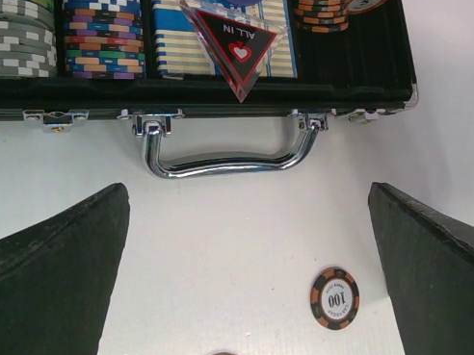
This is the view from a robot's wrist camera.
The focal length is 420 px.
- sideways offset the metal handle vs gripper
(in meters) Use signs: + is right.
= -0.051
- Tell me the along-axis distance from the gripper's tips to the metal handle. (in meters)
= 0.063
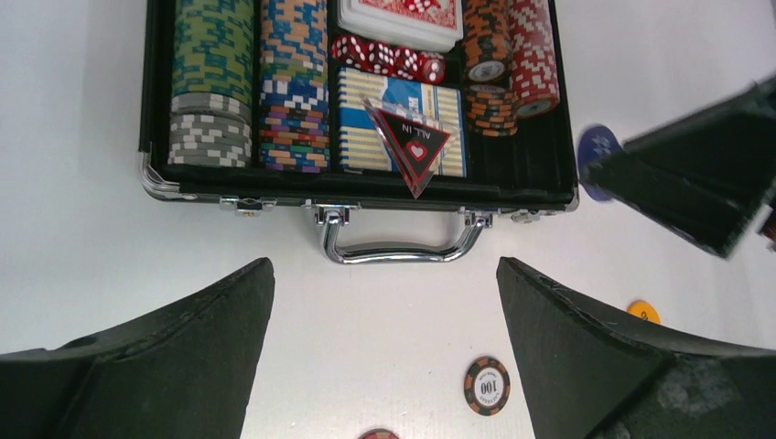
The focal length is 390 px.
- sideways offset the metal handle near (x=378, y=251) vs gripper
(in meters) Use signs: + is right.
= -0.006
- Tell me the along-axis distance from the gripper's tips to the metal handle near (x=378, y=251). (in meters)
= 0.069
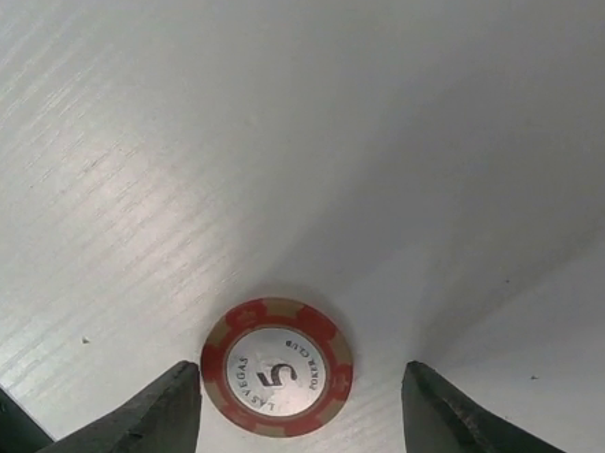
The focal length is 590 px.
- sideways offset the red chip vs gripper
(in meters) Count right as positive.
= -0.007
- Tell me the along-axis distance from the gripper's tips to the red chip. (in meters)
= 0.007
